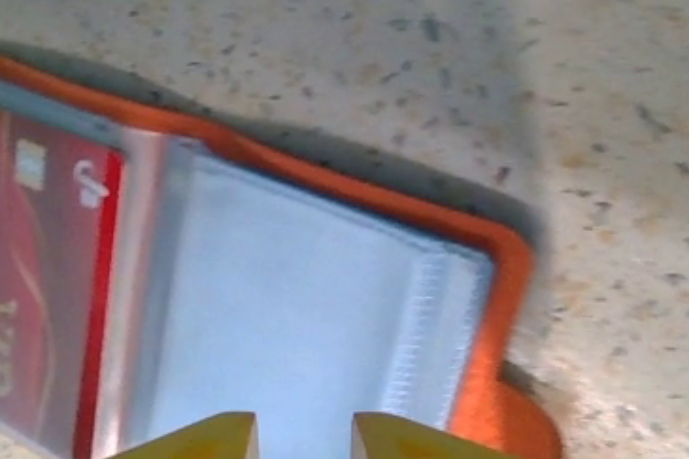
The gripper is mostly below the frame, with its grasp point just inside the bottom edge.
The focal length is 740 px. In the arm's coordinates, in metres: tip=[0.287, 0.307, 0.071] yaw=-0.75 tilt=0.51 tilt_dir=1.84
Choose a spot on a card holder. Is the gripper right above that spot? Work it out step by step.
Card holder: at (291, 301)
Spot straight below the gripper: (415, 317)
Error right in the image ≈ -0.025 m
Error up in the image ≈ -0.001 m
Image right, in the arm's axes = (cos(yaw), sin(yaw)) = (cos(-0.75), sin(-0.75)) = (0.732, -0.682)
Image up, in the arm's axes = (-sin(yaw), cos(yaw)) = (0.682, 0.732)
Move = error right * image right + error up * image up = -0.025 * (0.732, -0.682) + (-0.001) * (0.682, 0.732) = (-0.019, 0.016) m
Target = tip + move = (0.287, 0.307) + (-0.019, 0.016) = (0.268, 0.323) m
Length of the move = sqrt((-0.019)^2 + 0.016^2) = 0.025 m
Lined up (within 0.02 m)? 0.025 >= 0.02, so no
